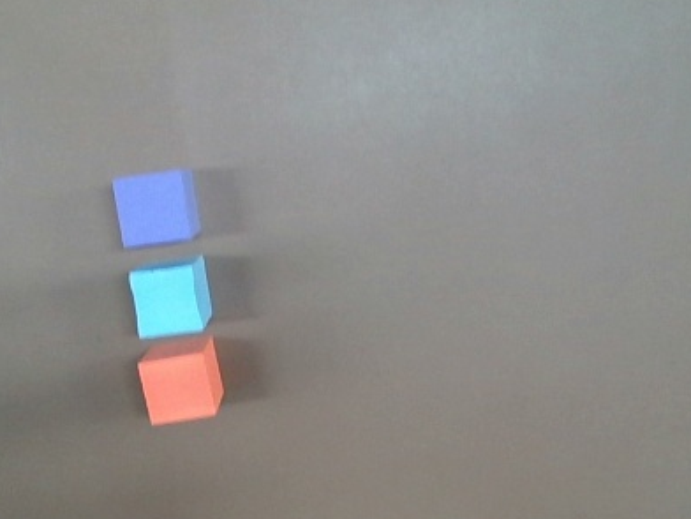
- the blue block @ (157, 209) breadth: 6.9 cm.
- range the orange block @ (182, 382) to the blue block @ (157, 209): 16.0 cm.
